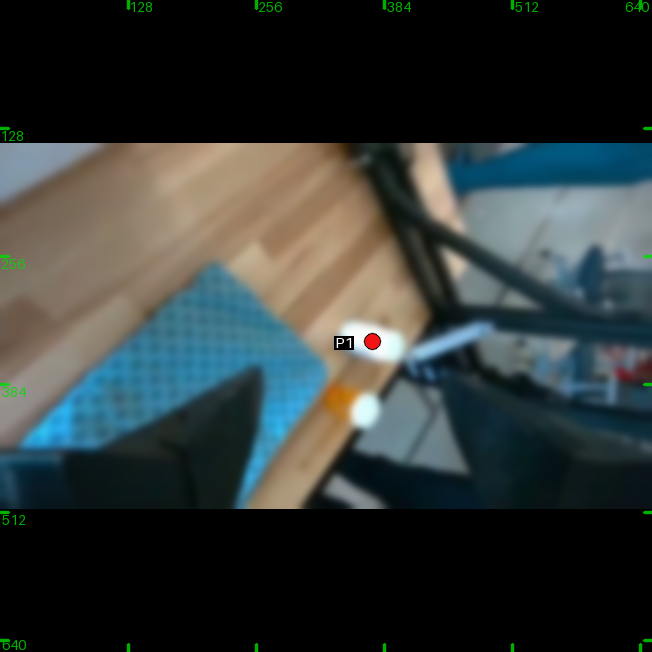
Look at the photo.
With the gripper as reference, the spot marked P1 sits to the right.
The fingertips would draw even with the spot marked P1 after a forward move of 29.8cm.
